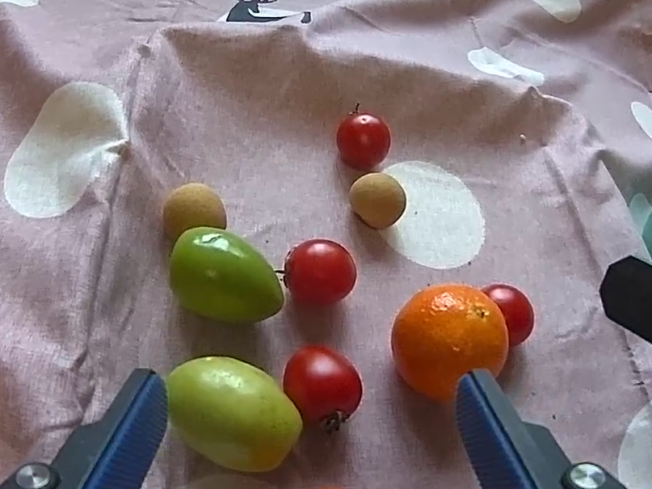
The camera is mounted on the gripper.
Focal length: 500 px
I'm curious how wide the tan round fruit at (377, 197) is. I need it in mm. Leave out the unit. 27
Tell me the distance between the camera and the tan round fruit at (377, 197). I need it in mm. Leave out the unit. 228
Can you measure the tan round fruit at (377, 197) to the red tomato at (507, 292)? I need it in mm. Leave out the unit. 73
